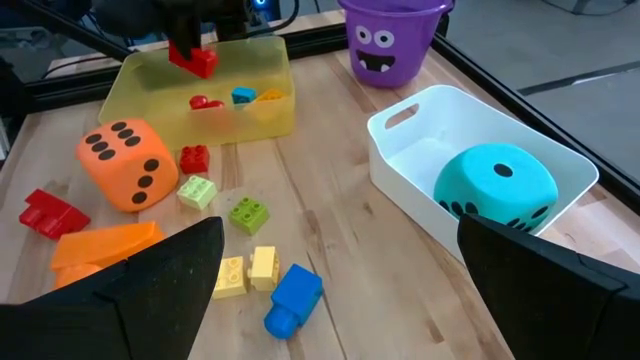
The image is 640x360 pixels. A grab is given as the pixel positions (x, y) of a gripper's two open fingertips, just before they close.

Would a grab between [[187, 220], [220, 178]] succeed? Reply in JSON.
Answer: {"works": true}

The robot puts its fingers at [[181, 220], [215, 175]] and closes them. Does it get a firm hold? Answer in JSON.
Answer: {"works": true}

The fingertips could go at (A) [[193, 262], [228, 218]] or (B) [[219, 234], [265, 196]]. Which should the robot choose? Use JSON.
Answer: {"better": "B", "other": "finger_hits_object"}

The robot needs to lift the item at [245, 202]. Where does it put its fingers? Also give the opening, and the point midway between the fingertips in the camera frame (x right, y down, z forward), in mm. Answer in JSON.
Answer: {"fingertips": [[227, 205], [273, 233]], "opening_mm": 70, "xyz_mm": [-79, 47, 370]}

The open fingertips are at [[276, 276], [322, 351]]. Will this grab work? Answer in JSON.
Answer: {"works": false, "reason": "blocked"}

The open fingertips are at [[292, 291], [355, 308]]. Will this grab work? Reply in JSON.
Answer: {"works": false, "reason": "finger_hits_object"}

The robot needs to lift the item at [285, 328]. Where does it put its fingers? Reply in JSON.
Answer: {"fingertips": [[263, 303], [328, 315]]}

